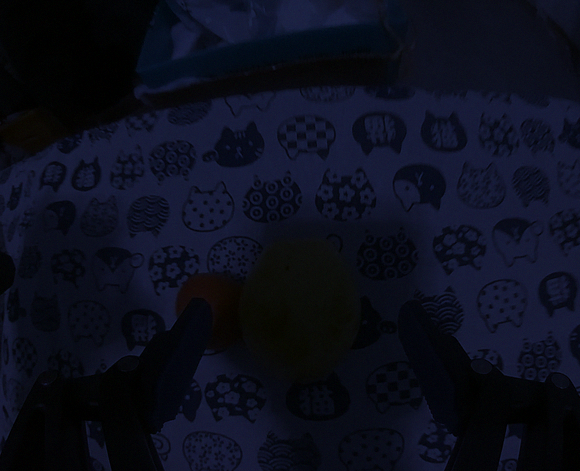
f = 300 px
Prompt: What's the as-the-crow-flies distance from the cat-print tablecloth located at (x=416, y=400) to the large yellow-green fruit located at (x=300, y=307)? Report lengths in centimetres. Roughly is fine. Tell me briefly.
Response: Looks like 11 centimetres.

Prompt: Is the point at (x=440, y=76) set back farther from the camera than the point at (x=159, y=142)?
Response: Yes.

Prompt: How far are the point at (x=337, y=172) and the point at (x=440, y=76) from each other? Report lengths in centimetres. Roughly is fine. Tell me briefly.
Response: ~75 centimetres

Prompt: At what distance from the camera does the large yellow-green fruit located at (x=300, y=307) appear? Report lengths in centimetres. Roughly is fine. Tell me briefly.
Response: 13 centimetres or so.

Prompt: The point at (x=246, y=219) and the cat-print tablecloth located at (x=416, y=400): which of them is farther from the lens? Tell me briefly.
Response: the point at (x=246, y=219)

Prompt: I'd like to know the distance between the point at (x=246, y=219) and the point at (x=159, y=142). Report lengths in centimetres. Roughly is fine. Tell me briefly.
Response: roughly 10 centimetres

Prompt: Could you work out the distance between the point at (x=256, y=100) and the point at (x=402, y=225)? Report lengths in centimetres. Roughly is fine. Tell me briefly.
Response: roughly 14 centimetres

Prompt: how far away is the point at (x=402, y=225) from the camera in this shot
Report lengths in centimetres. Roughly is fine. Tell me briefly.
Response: I'd say 19 centimetres.

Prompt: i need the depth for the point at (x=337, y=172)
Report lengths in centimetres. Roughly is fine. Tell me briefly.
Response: 20 centimetres, roughly.

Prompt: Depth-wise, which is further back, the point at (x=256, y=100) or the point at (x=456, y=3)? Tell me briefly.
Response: The point at (x=456, y=3) is more distant.

